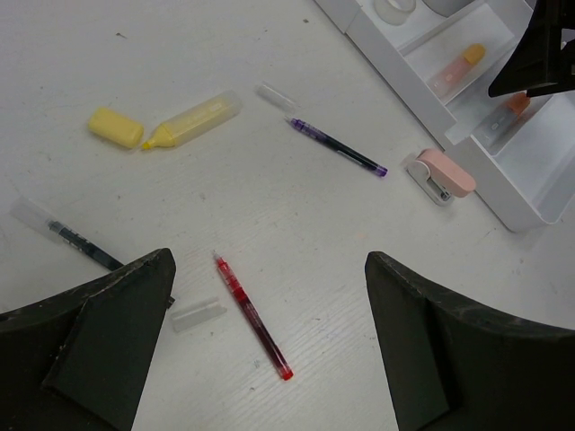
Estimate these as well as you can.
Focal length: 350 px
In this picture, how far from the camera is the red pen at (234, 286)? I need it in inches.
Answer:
11.7 in
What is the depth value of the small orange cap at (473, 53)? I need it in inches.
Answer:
17.8 in
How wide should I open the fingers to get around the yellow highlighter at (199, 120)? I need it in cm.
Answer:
2.4 cm
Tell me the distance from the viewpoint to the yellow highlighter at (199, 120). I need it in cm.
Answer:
32.6 cm
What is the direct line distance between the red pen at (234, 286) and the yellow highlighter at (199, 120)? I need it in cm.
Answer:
15.5 cm
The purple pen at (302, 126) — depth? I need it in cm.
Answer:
36.2 cm
